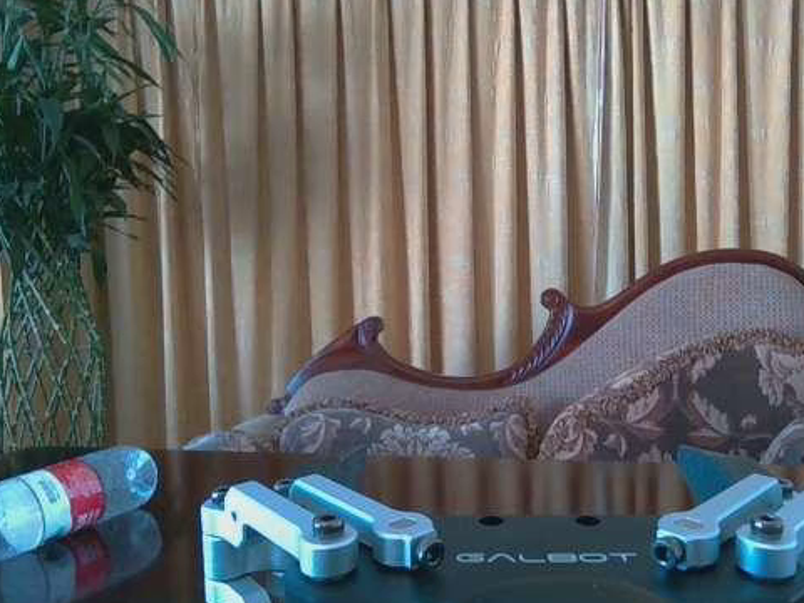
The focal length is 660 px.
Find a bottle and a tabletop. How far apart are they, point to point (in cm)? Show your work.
Bottle: at (56, 501), depth ≈ 55.4 cm
Tabletop: at (468, 484), depth ≈ 68.7 cm
Difference across the image ≈ 34.8 cm
Depth difference = 68.7 - 55.4 = 13.3 cm
Total distance = √(difference across the image² + depth difference²) = √(34.8² + 13.3²) = 37.3 cm
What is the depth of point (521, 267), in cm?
251.2
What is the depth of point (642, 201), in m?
2.45
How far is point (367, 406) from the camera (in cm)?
183.9
